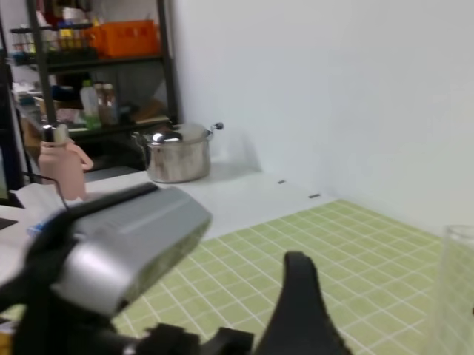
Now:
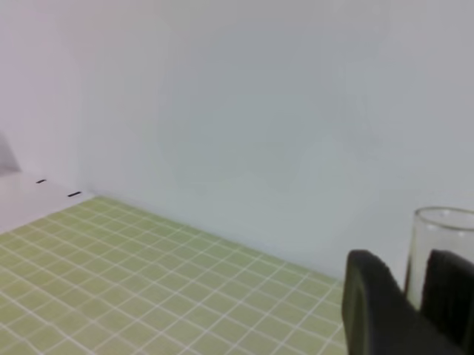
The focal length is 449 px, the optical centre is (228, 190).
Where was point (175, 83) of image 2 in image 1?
[454, 82]
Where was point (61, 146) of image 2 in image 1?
[307, 149]
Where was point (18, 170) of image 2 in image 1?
[260, 170]
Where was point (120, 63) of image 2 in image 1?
[387, 65]
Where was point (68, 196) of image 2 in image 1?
[309, 197]
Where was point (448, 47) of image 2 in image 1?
out of view
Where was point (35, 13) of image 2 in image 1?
[300, 23]
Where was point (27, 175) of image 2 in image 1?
[269, 175]
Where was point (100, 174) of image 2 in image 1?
[345, 177]
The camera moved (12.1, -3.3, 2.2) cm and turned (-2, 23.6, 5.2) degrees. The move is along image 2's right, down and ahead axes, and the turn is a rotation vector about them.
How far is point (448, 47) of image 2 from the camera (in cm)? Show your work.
Same point in image 1: out of view, so can't triangulate
Depth by eye ≈ 53.7 cm
